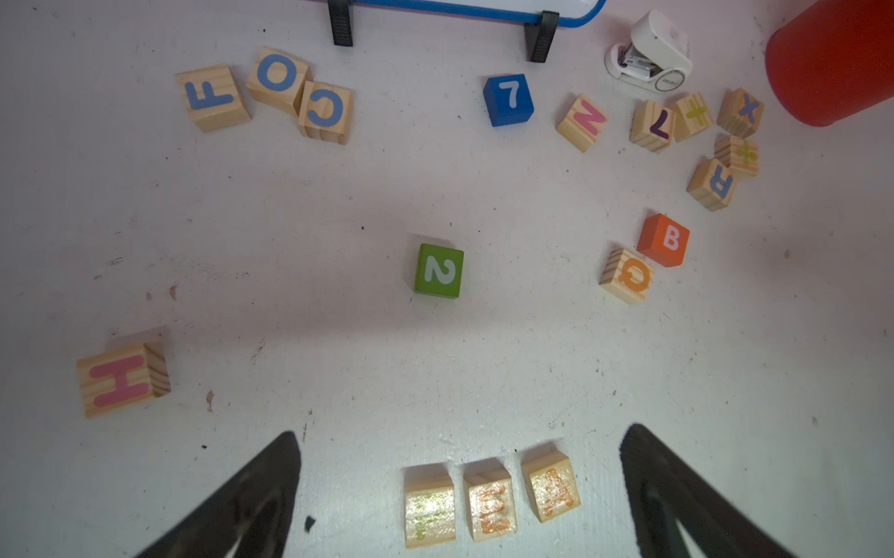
- Which of the green painted cube @ column 439, row 270 or the block @ column 212, row 97 has the larger y coordinate if y increases downward in the image?
- the green painted cube
- From the camera's angle, does the green painted cube @ column 439, row 270 head right if it's pushed away from the block @ column 212, row 97?
- yes
- After the block @ column 212, row 97 and the green painted cube @ column 439, row 270 trade places, the green painted cube @ column 439, row 270 ends up on which side of where it started in the image, left or right?
- left
